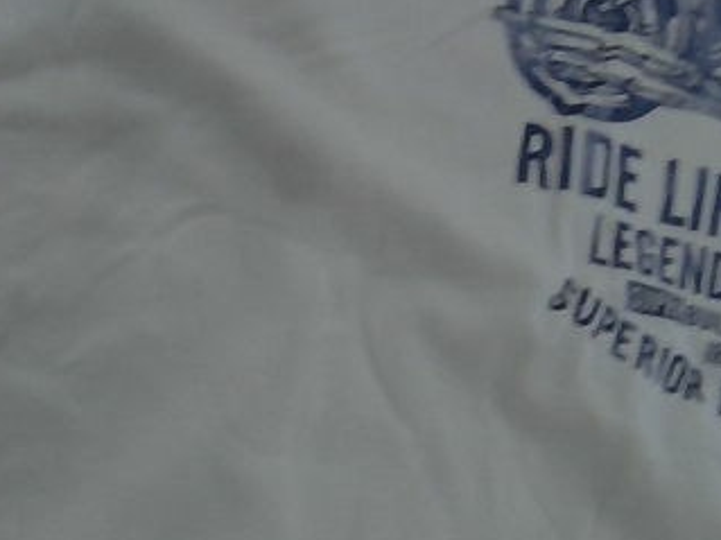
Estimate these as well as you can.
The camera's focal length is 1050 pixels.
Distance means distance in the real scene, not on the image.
The distance from pixel (186,419) to pixel (218,157) is 59 millimetres.
The estimated depth of pixel (14,125) from the camera is 227 millimetres.
Pixel (618,360) sits 263 millimetres from the camera.
